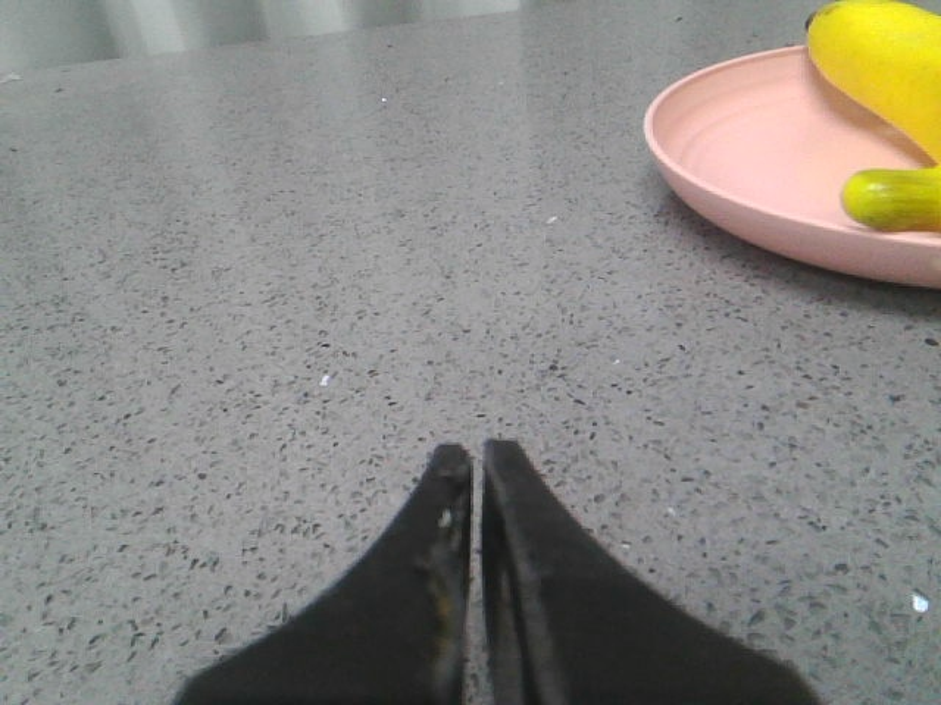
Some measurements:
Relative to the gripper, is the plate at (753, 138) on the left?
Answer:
no
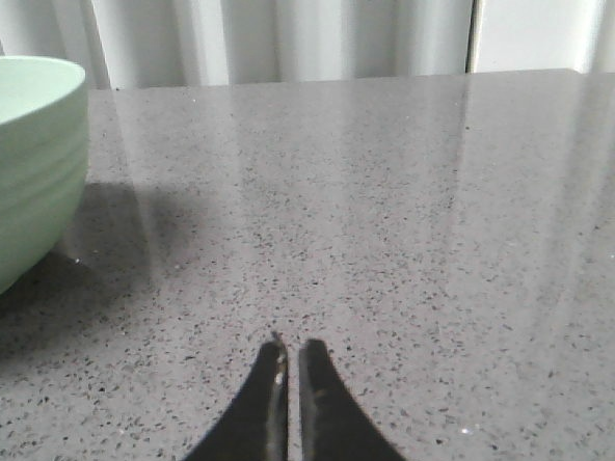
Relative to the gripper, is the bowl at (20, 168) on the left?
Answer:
yes
